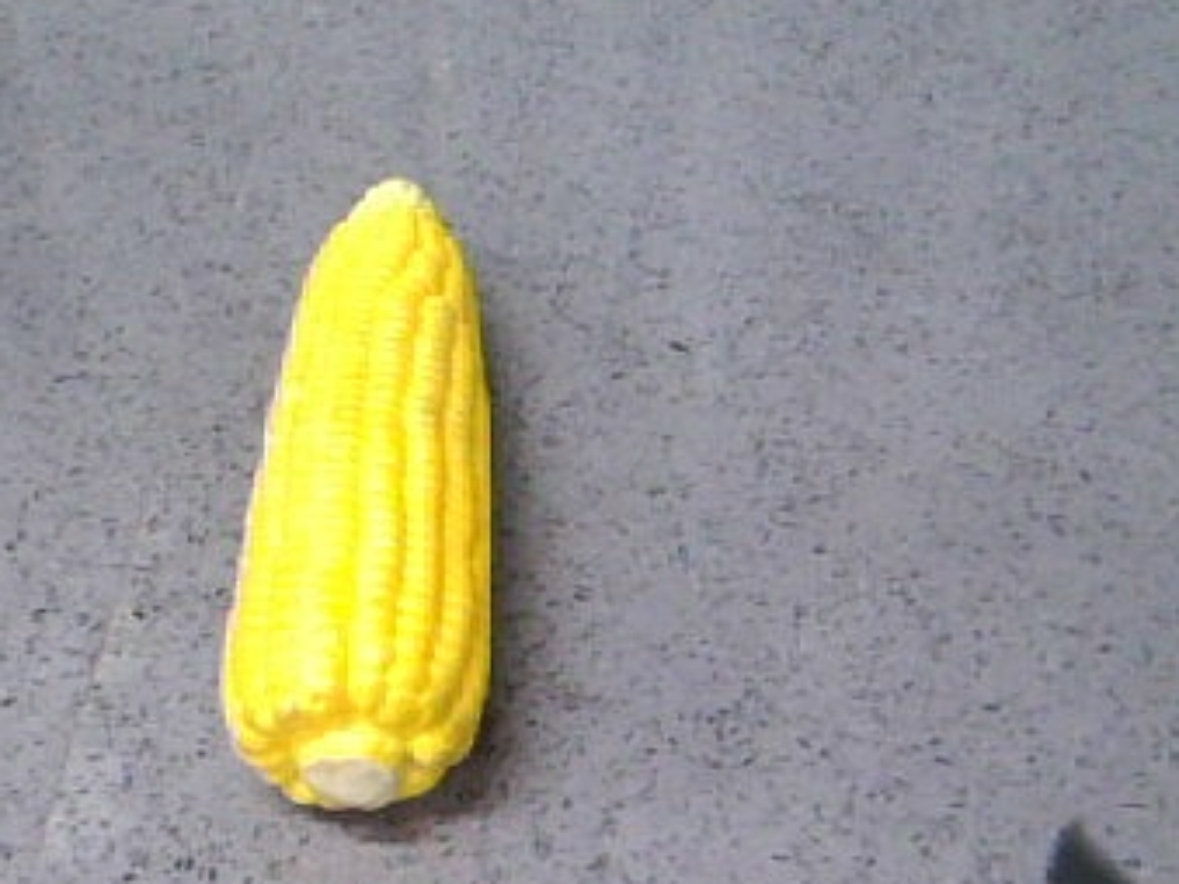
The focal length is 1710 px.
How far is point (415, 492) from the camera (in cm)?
33.9
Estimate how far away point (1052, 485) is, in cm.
39.7
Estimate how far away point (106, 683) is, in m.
0.36
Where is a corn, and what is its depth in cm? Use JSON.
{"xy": [359, 586], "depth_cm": 32.0}
